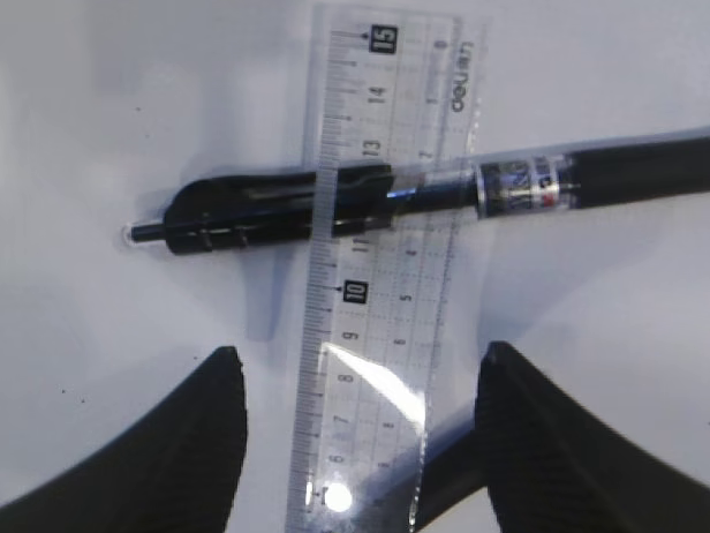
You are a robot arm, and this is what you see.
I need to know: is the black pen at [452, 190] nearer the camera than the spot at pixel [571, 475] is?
No
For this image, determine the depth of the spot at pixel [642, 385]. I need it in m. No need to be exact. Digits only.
0.13
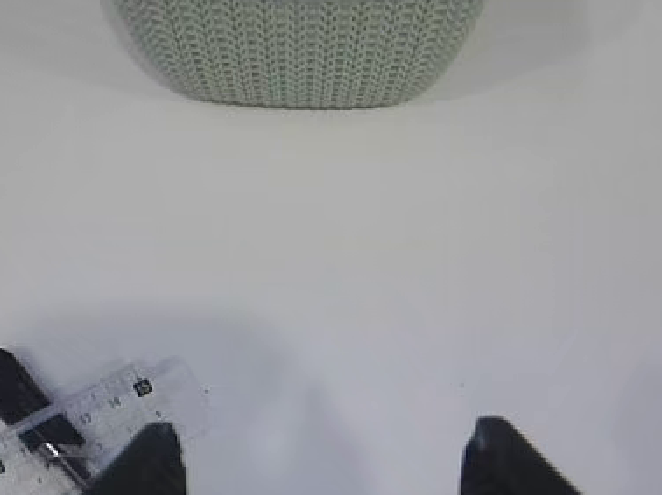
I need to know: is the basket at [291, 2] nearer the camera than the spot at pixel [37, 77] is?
Yes
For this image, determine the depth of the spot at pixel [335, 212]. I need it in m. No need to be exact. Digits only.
0.33
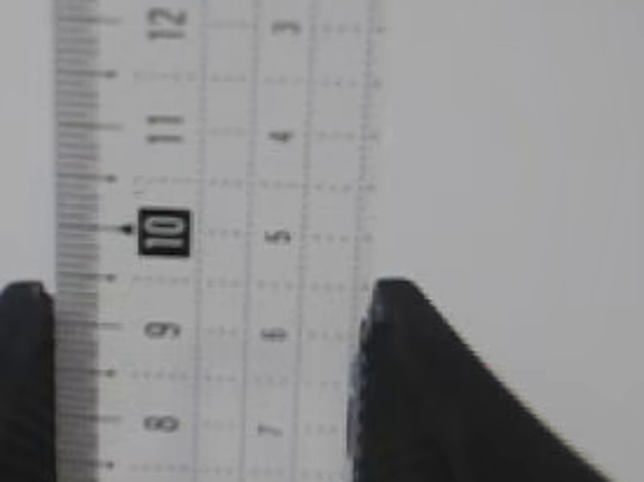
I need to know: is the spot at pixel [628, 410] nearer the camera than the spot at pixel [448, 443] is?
No
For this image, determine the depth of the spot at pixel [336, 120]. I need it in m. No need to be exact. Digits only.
0.11
